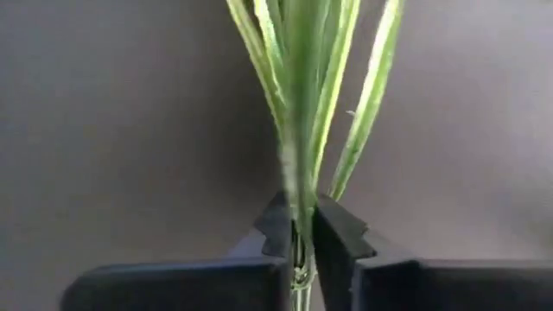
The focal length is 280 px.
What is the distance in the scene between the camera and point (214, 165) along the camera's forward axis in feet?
0.383

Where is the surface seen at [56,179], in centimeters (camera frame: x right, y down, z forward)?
(-8.7, 0.9, 10.7)

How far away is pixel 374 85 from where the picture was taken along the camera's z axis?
0.382 feet

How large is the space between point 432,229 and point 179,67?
0.142m

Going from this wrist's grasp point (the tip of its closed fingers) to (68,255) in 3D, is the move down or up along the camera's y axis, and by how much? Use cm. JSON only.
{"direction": "down", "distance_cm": 2.3}

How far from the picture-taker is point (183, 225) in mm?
120

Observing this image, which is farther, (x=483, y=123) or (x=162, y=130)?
(x=483, y=123)

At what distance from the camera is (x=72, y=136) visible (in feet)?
0.344

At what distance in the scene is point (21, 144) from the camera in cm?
10.2

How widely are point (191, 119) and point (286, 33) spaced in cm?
4.9

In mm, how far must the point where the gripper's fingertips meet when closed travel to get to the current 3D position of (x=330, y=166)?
20

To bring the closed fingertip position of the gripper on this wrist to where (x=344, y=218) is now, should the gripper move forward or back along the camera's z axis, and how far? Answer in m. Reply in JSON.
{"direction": "back", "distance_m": 0.028}

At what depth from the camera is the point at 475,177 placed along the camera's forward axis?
0.467 feet

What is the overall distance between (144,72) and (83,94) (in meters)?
0.024

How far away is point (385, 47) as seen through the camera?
113 millimetres

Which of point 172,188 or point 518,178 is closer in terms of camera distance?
point 172,188

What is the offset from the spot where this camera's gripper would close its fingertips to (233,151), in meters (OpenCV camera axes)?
(-0.031, -0.020, 0.008)

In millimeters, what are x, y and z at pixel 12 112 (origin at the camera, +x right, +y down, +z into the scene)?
(-97, -15, 100)

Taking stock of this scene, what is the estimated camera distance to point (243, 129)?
0.380 ft

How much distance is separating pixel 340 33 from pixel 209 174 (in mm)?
75

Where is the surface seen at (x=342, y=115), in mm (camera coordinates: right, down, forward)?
(25, -16, 115)

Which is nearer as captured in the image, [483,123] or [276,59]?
[276,59]

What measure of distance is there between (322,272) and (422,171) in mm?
81

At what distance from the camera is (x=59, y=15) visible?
9.6 centimetres

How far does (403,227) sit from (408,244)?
1.1 centimetres
